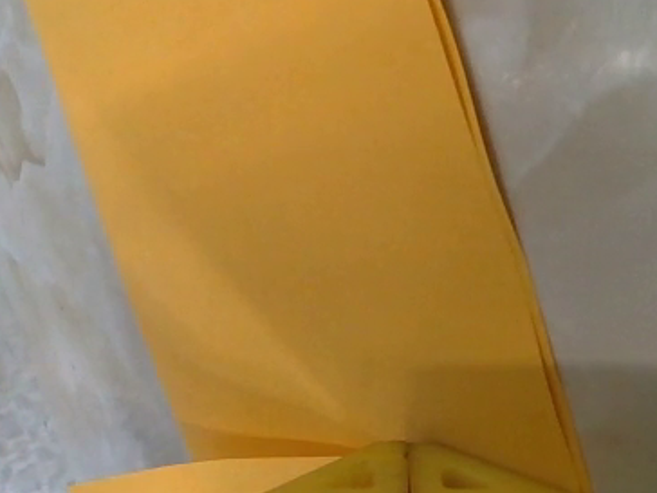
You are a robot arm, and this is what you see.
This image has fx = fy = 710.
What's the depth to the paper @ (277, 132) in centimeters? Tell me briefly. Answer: Roughly 9.4cm from the viewpoint.
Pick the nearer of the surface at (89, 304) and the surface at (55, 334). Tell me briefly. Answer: That would be the surface at (89, 304).
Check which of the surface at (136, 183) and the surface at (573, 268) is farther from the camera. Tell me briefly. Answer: The farther one is the surface at (136, 183).
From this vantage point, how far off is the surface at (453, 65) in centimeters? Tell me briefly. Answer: I'd estimate 6.7cm.
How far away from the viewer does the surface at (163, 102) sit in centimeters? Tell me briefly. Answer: I'd say 11.7cm.
